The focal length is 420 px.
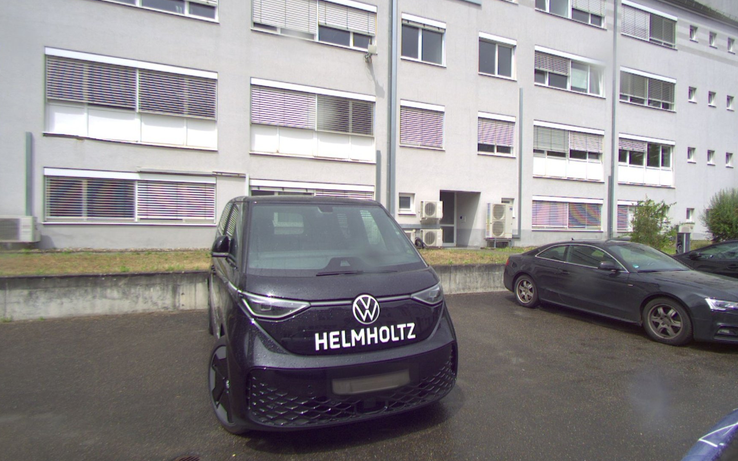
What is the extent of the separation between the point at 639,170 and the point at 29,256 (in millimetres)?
23669

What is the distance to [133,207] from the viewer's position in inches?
479

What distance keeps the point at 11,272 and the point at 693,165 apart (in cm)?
2729

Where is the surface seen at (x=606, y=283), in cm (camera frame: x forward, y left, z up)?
(672, -381, -81)

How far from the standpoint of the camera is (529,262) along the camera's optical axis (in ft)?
27.4

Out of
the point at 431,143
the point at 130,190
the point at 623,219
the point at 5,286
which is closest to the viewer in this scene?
the point at 5,286

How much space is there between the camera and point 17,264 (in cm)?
794

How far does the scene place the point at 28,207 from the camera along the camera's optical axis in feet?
36.3

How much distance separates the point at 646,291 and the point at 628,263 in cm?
61

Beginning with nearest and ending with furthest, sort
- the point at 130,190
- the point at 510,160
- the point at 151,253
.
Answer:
the point at 151,253
the point at 130,190
the point at 510,160

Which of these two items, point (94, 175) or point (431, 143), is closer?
point (94, 175)

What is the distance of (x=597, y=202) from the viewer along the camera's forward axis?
19403 mm

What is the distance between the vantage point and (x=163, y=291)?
7.41 m

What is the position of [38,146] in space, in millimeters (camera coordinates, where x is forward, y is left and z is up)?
(11175, 8681, 2112)

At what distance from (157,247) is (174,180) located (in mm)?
1924

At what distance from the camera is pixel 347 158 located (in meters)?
14.6

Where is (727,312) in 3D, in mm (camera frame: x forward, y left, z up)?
(5313, -4555, -1001)

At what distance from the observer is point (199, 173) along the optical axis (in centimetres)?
1263

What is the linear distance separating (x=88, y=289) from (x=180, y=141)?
22.1ft

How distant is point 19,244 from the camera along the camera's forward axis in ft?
36.2

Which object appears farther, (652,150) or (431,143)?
(652,150)

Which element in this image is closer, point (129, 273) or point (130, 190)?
point (129, 273)

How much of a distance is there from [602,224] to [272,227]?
61.0 ft
